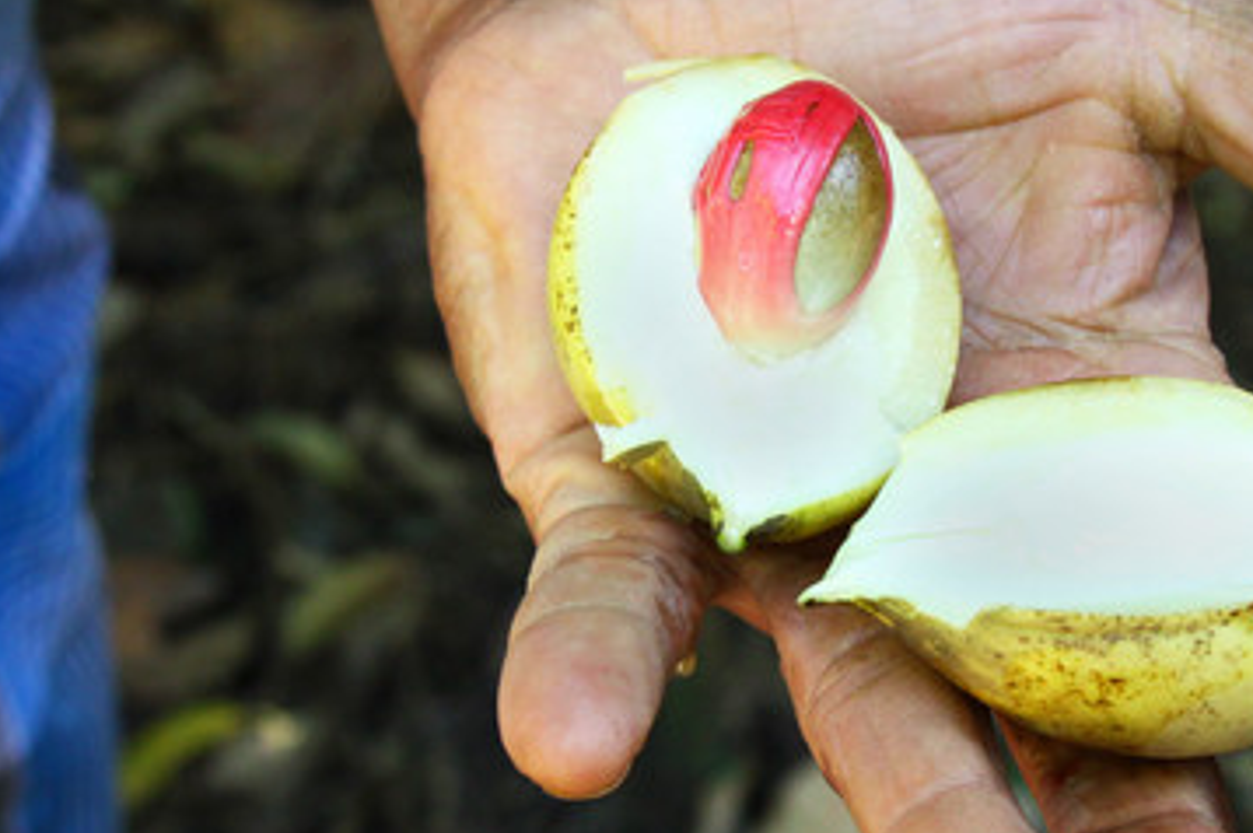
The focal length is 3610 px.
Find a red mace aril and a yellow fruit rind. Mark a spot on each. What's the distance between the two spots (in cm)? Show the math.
Red mace aril: at (789, 218), depth ≈ 42.3 cm
Yellow fruit rind: at (1160, 666), depth ≈ 39.1 cm
Difference across the image ≈ 6.3 cm
Depth difference = 42.3 - 39.1 = 3.2 cm
Total distance = √(difference across the image² + depth difference²) = √(6.3² + 3.2²) = 7.1 cm
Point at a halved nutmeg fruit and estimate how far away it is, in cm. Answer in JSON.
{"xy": [1135, 565], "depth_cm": 40.4}
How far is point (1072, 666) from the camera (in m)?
0.394
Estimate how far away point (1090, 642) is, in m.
0.394
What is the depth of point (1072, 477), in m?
0.414
